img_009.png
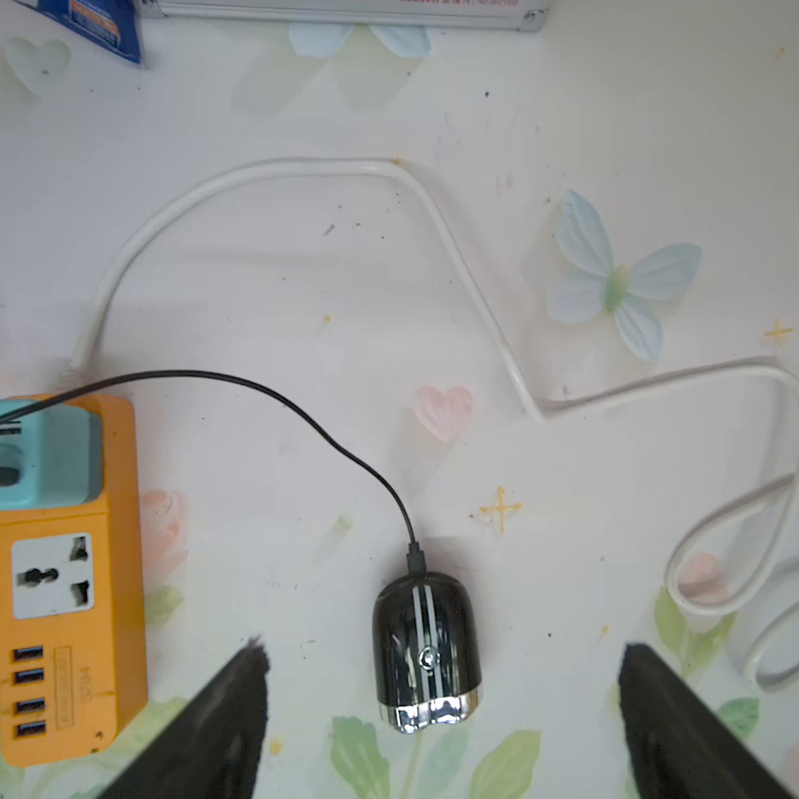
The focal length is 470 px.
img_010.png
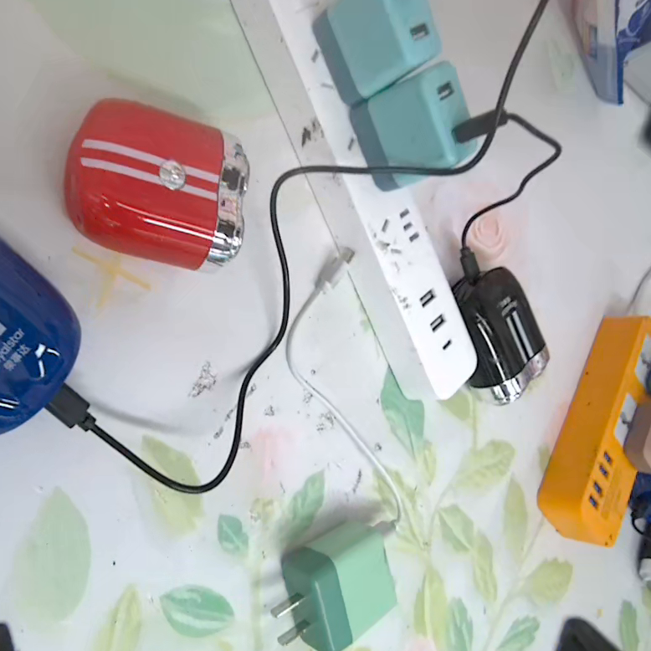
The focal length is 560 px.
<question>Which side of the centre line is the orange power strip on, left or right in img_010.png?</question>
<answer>right</answer>
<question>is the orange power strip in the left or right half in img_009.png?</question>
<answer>left</answer>
